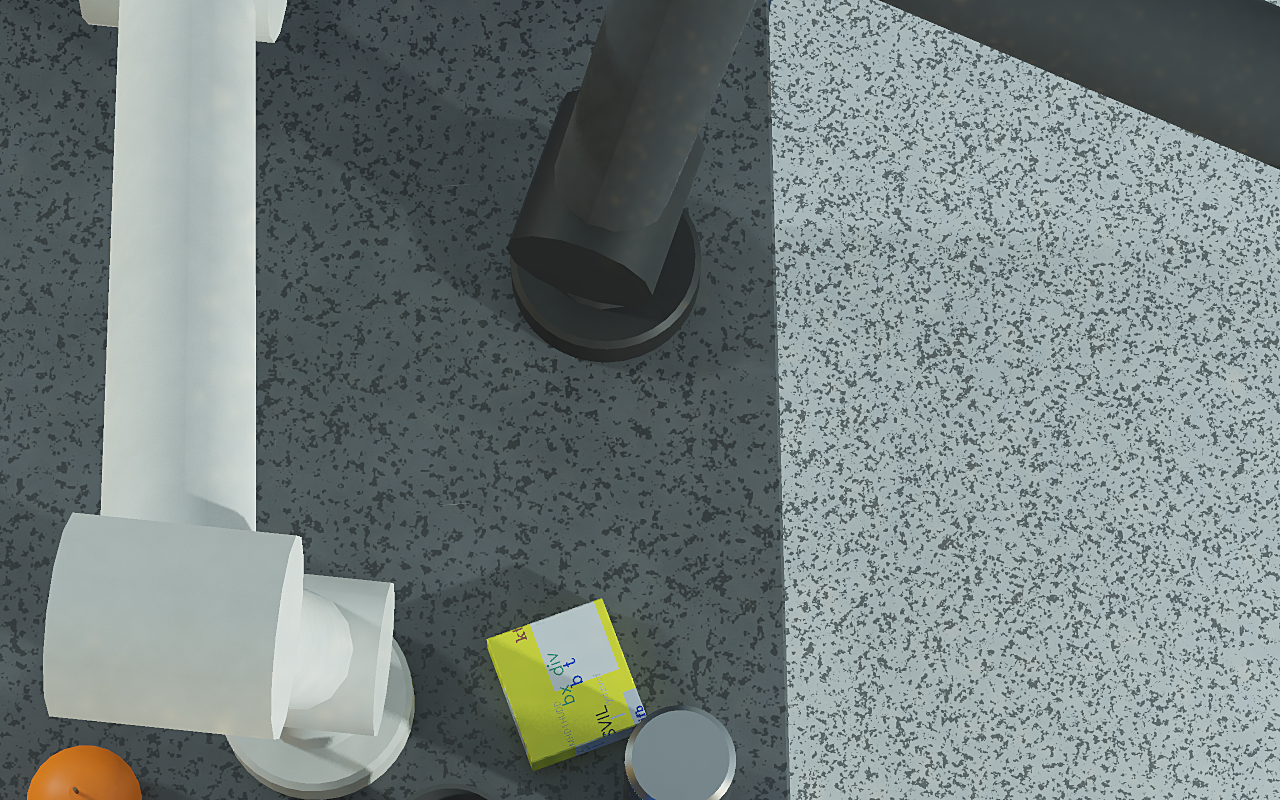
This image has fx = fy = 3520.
> I'm wondering how far the spot at pixel [730, 780] is from the box near [566, 684]. (Unit: meters) Digits only.
0.16
> Is the spot at pixel [535, 447] farther from the camera than the spot at pixel [1095, 101]?
No
> How distant is the spot at pixel [1095, 101] from the spot at pixel [262, 518], in meters? Digits only.
1.08
> Which one is closer to the lens, the spot at pixel [193, 219] or the spot at pixel [97, 478], in this image?
spot at pixel [193, 219]
> How far away from the viewer does the box near [566, 684] sit, in meters? Digits only.
2.19
